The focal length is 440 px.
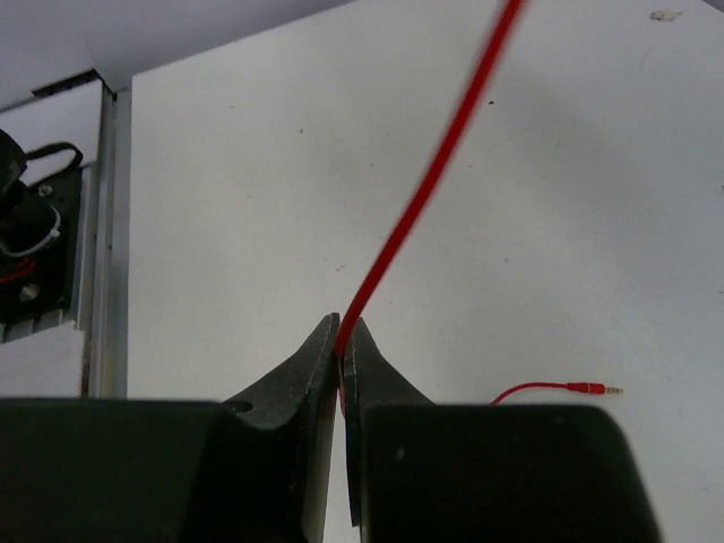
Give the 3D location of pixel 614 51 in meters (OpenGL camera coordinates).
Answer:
(0.282, 0.253, -0.489)

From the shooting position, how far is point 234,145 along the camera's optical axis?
20.29 inches

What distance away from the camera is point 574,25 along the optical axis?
20.74 inches

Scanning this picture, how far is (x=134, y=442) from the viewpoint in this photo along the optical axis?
0.104ft

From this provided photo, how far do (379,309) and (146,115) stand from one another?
44.1 centimetres

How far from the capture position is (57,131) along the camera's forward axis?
0.595 m

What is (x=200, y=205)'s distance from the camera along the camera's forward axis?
47.1 centimetres

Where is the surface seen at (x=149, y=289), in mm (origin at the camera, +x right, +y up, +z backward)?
(-203, -10, -421)

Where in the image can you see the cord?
(414,208)

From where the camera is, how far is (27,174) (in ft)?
1.776

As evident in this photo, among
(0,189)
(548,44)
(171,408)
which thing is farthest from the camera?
(548,44)

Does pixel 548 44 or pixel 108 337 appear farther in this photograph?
pixel 548 44

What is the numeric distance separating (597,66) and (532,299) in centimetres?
30.8

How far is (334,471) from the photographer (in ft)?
0.169

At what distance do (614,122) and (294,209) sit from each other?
1.076ft

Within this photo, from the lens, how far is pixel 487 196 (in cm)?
41.1

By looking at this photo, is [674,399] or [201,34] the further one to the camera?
[201,34]

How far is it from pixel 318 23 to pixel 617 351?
580 millimetres
